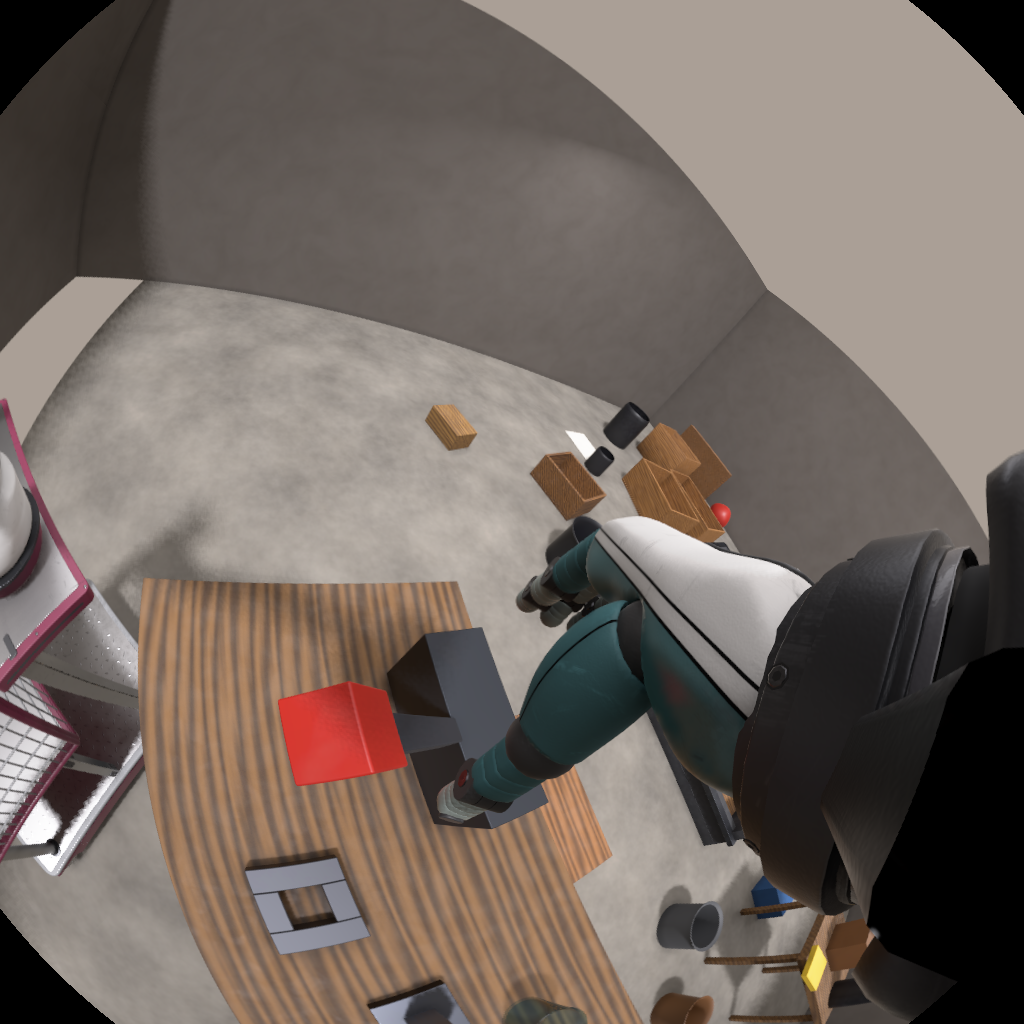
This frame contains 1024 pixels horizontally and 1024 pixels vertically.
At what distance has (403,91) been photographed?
1.422 metres

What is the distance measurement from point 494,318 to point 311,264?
1.724 m

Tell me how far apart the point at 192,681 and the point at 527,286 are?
364.1cm

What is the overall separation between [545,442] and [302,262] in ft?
8.033

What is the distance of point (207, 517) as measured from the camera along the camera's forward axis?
121.8 cm

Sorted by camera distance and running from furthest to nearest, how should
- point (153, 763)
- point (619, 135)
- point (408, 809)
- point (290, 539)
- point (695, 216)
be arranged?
point (695, 216) → point (619, 135) → point (290, 539) → point (408, 809) → point (153, 763)

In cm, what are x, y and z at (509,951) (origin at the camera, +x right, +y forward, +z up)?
(-0.4, 32.7, -68.5)

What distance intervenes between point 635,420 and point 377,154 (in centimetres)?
332.1

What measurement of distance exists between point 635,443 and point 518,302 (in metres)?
2.139

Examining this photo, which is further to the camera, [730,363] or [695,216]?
[730,363]

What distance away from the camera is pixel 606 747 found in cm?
156.8

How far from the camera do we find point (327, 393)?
2055 millimetres

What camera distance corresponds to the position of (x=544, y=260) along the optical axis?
2.966m

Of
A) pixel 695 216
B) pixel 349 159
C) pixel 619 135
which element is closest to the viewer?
pixel 349 159

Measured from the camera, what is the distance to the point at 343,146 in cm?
163.3

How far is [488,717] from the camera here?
0.440 m

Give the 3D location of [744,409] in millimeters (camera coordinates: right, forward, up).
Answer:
(2985, 4284, 1316)

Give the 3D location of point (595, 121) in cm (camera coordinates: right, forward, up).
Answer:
(65.5, 191.3, 306.5)

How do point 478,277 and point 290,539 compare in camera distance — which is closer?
point 290,539

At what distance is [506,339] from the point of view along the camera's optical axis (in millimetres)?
3580

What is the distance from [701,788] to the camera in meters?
1.492

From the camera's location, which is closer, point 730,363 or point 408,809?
point 408,809

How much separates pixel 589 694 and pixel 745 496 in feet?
16.700
